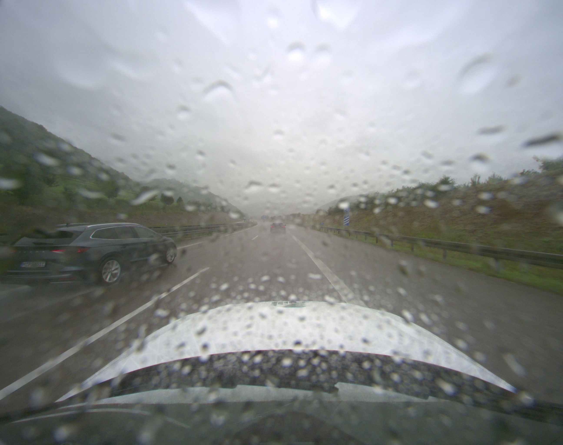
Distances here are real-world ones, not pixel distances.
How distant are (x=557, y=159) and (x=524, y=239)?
18004 mm

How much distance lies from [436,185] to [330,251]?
12.8m

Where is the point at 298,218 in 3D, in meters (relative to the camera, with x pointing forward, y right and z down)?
(78.21, 4.86, -1.02)

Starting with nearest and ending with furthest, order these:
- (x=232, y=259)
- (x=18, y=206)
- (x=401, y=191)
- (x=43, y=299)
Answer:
(x=43, y=299) < (x=232, y=259) < (x=401, y=191) < (x=18, y=206)

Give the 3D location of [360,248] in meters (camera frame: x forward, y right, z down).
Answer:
(24.45, 8.71, 3.11)

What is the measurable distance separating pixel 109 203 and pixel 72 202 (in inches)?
455

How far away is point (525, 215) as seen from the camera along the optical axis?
10.3m

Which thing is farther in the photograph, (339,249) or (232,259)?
(339,249)

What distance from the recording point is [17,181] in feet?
96.3

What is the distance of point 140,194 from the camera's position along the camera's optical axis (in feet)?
207

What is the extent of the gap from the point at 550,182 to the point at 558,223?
5.94 m

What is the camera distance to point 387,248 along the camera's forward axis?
37.7 feet

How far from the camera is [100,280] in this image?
512 centimetres

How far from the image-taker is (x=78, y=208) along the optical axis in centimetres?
3950

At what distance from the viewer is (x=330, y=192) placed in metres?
25.3

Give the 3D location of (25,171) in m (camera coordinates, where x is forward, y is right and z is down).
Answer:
(29.78, -36.81, -7.01)

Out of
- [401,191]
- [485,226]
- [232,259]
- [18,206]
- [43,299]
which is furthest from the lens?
[18,206]

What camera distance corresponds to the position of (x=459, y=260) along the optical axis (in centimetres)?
826

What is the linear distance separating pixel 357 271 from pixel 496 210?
13848mm

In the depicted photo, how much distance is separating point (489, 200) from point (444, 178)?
23.4 ft

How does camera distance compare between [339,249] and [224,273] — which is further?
[339,249]

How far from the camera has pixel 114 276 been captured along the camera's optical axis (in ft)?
18.5

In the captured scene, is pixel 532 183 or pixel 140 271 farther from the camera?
pixel 532 183
